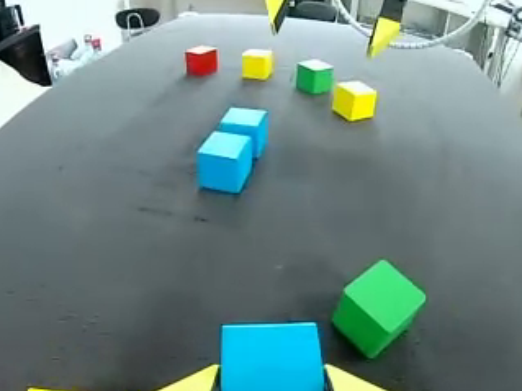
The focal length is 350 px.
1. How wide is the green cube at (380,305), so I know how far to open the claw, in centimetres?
About 3.9cm across.
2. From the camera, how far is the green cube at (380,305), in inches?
Its depth is about 5.7in.
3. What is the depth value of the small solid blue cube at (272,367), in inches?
Looks like 3.8in.
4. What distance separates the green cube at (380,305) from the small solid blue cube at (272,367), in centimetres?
Somewhere around 6.9cm.
